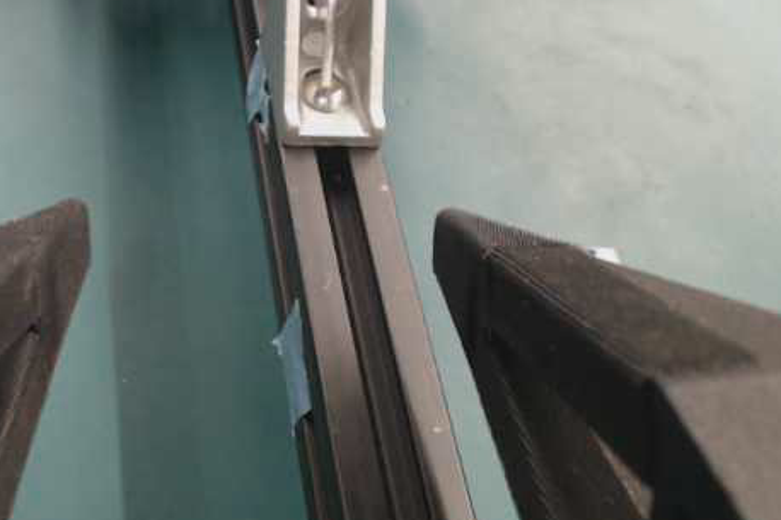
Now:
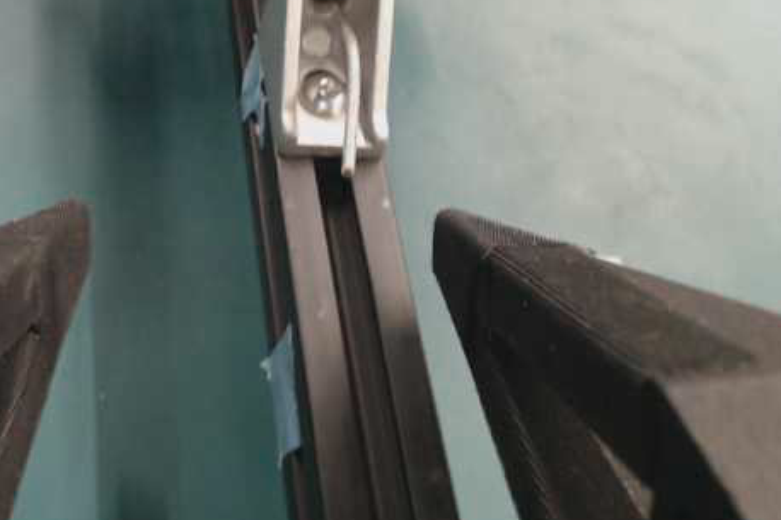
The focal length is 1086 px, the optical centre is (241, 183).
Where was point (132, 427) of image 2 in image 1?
[151, 409]
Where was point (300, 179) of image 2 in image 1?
[303, 167]
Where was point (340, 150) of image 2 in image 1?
[339, 140]
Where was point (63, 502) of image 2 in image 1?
[88, 478]
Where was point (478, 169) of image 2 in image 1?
[475, 168]
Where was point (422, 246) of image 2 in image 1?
[422, 243]
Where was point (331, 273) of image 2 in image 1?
[335, 252]
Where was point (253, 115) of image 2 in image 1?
[258, 115]
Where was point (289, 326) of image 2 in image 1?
[296, 300]
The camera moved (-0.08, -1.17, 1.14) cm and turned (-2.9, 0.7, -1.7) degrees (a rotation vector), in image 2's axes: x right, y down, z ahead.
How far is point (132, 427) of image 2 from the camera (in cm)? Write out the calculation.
Match in image 1: (151, 409)
Lens distortion: small
Corrected for the turn = (151, 409) rotated by (2.9, -0.7, 1.7) degrees = (133, 349)
Shift in y = 349 − 427 = -78 px
Pixels from centre = 349 − 183 = 166 px
Depth = (focal length × move down − pixels from centre × move ahead) ÷ shift = (1086 × (-1.17) − 166 × 1.14) ÷ (-78) = (-1270.62 − 189.24) ÷ (-78) = -1459.86 ÷ (-78) = 18.7 cm
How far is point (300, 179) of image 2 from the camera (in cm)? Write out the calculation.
Match in image 1: (303, 167)
Lens distortion: small
Corrected for the turn = (303, 167) rotated by (2.9, -0.7, 1.7) degrees = (291, 114)
Shift in y = 114 − 179 = -65 px
Pixels from centre = 114 − 183 = -69 px
Depth = (focal length × move down − pixels from centre × move ahead) ÷ shift = (1086 × (-1.17) − (-69) × 1.14) ÷ (-65) = (-1270.62 − (-78.66)) ÷ (-65) = -1191.96 ÷ (-65) = 18.3 cm
